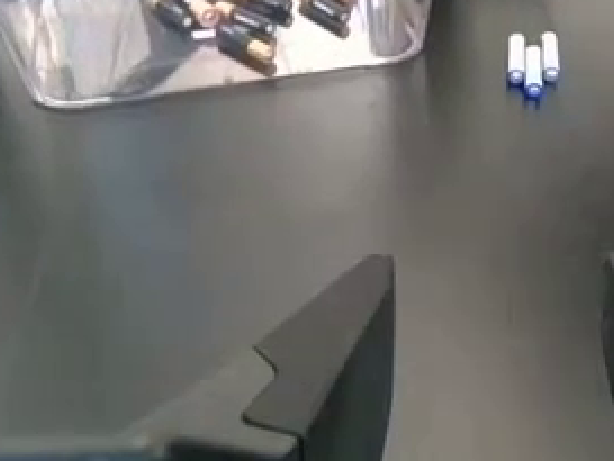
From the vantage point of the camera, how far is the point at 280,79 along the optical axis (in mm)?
439

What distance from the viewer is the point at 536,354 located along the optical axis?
0.290 meters

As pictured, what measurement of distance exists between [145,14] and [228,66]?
2.13 inches

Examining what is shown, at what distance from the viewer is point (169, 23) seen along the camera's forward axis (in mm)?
403

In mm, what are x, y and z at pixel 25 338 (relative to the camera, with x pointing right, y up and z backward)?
(-111, -42, -320)

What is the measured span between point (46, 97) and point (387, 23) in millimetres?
195

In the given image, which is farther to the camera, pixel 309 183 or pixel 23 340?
pixel 309 183

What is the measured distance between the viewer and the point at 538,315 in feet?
0.996

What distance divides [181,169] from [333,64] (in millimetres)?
116

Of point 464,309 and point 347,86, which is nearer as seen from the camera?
point 464,309

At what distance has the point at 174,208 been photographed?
1.206 feet

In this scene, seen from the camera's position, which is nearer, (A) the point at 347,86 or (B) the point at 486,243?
(B) the point at 486,243

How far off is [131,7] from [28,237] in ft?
0.418

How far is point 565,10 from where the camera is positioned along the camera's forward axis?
0.481m

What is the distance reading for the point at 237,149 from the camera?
15.61 inches

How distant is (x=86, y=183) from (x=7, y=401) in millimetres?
123

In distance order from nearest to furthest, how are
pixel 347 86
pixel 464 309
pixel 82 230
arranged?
1. pixel 464 309
2. pixel 82 230
3. pixel 347 86

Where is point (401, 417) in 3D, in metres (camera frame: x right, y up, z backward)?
(0.036, -0.069, -0.278)

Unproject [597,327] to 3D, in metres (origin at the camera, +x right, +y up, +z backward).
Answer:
(0.122, -0.041, -0.297)

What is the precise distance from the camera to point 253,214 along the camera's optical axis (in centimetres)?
36.1

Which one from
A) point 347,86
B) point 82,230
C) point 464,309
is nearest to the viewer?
point 464,309

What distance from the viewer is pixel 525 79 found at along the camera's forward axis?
1.347ft

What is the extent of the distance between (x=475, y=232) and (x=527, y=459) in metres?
0.115
